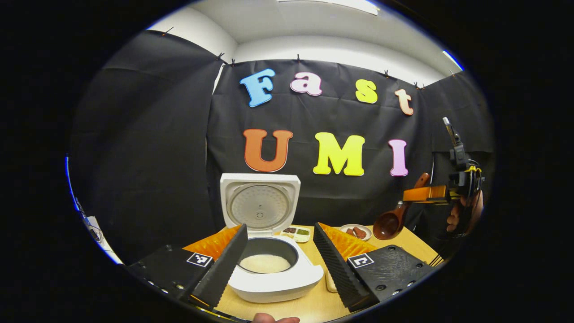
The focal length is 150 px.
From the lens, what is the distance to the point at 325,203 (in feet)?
2.811

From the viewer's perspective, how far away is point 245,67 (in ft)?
2.778

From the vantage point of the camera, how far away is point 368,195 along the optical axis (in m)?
0.809

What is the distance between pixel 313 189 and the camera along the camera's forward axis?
2.852ft

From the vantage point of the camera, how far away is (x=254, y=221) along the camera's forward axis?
0.421 meters

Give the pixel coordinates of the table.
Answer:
(314, 305)

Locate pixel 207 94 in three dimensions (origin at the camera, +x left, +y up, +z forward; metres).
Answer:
(0.530, 0.539, 0.767)

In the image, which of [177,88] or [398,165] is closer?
[177,88]

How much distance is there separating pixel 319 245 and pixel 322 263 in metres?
0.476

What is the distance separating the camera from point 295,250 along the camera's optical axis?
1.180 feet

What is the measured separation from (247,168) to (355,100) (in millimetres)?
903

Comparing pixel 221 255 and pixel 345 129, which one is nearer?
pixel 221 255

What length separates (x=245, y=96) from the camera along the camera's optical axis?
874 millimetres

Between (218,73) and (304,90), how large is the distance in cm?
67.9

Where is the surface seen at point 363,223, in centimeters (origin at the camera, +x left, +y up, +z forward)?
(-54.7, -46.9, 81.1)

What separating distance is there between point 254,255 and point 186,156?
0.693 m

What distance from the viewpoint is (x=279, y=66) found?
849mm

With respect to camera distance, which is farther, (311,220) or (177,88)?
(311,220)

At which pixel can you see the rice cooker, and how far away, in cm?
[269, 269], 33.9 cm
